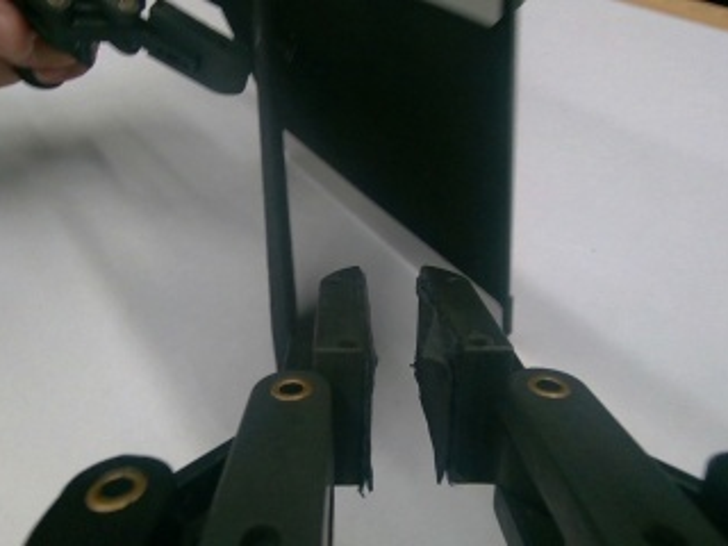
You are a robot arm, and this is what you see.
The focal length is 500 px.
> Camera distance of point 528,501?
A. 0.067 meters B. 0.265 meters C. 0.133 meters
A
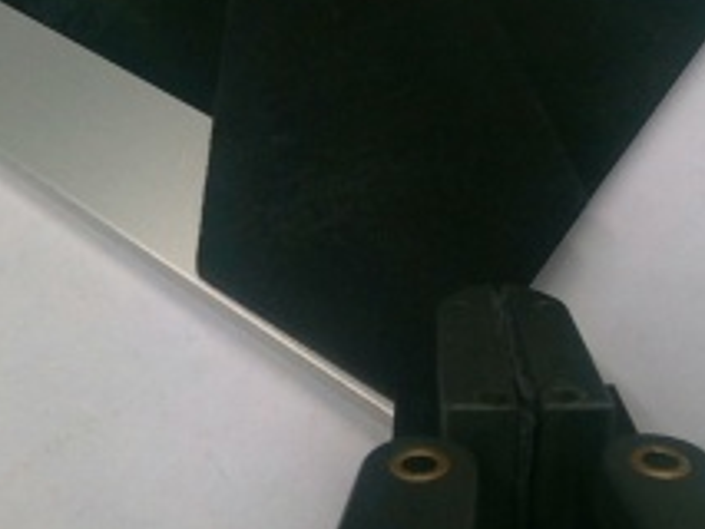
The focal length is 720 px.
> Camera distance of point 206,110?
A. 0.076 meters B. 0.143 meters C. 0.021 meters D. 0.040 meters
B
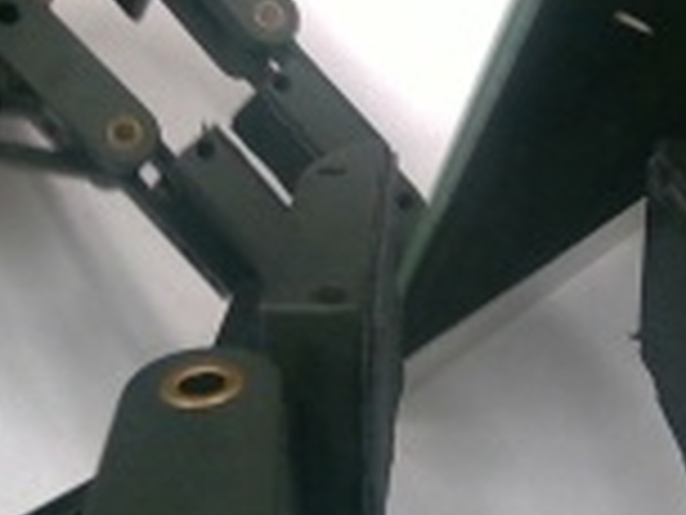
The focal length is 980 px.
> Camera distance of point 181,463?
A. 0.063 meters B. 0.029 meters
A
